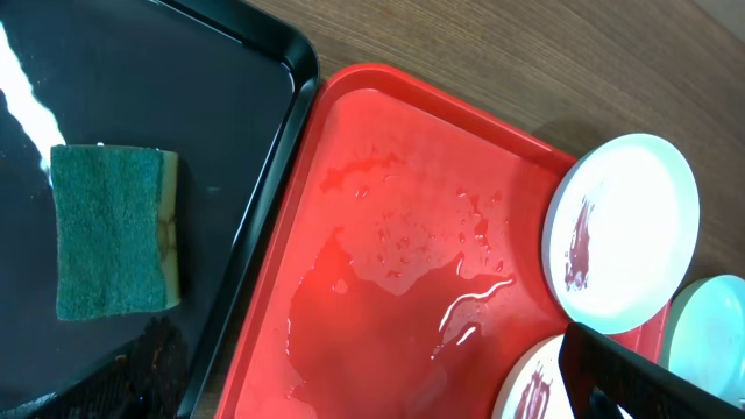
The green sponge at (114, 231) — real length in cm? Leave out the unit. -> 8.9
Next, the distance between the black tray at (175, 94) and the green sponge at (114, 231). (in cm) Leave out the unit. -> 8.8
